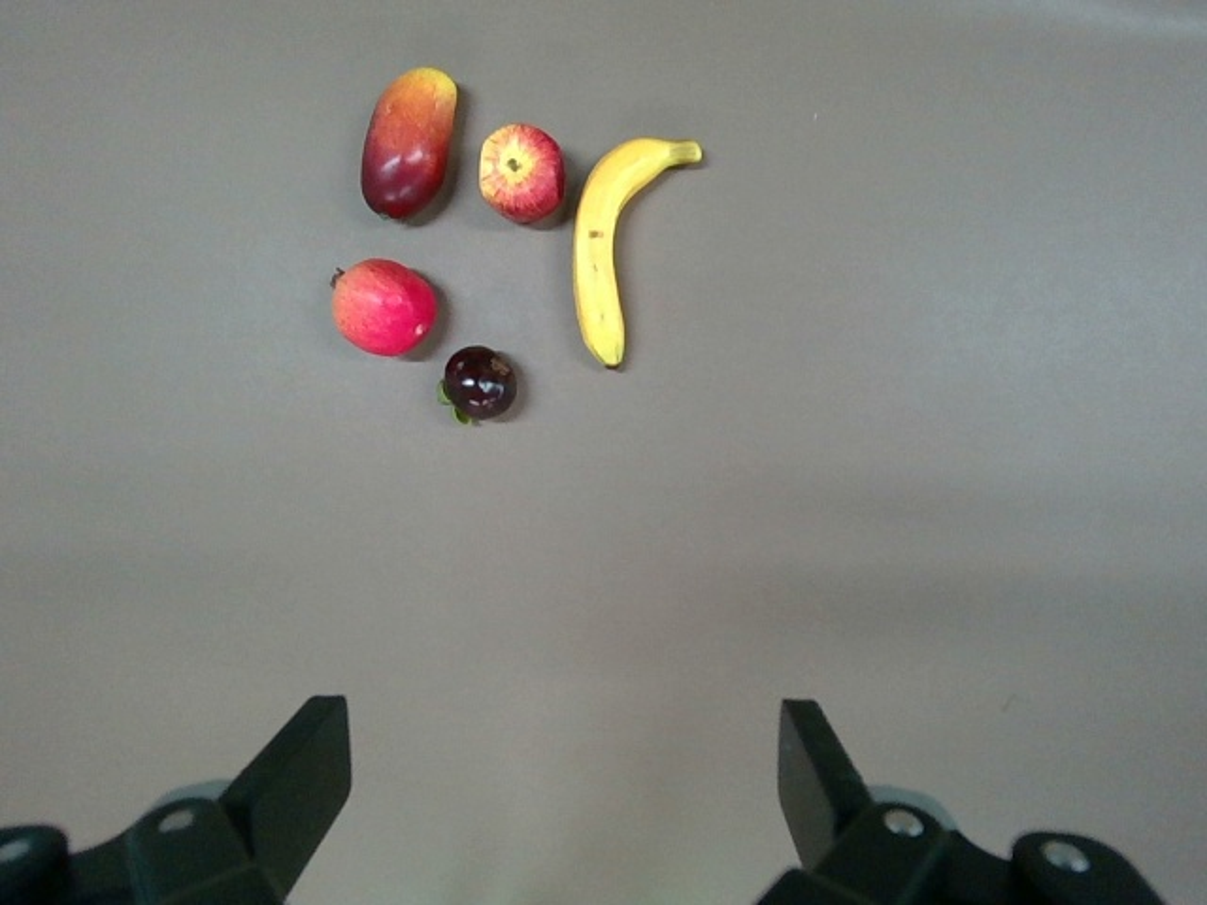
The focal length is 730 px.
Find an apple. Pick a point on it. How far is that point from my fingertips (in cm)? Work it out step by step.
Where the fingertips would meet: at (563, 736), depth ≈ 16.4 cm
Apple: at (523, 172), depth ≈ 55.7 cm
Ahead = object depth − fingertip depth = 55.7 − 16.4 = 39.3 cm
Right of the fingertips ≈ -5.6 cm
Down from the fingertips ≈ -28.3 cm
Distance = √(ahead² + right² + down²) = √(39.3² + (-5.6)² + (-28.3)²) = 48.8 cm
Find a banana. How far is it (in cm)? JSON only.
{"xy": [610, 238], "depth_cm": 58.8}
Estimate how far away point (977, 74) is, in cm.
58.5
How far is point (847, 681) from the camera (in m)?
0.643
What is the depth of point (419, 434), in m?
0.646
